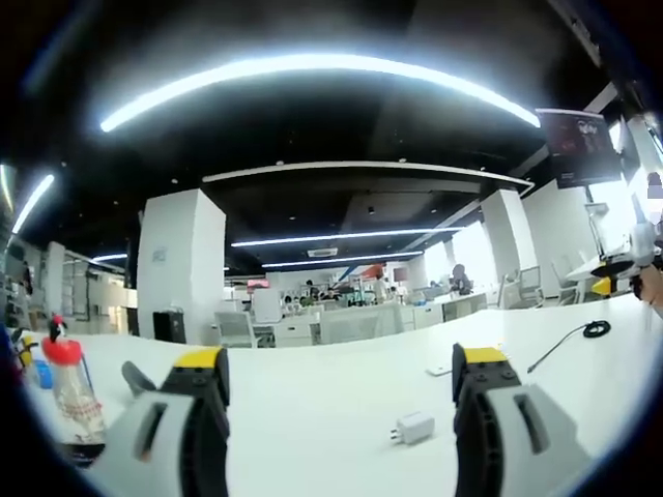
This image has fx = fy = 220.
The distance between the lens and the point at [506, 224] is 353 cm.
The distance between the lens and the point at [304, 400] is 39 cm.
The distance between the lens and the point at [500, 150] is 274 cm.
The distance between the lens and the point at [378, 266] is 551 cm.
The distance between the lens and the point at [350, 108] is 211 cm.
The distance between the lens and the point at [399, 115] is 225 cm.
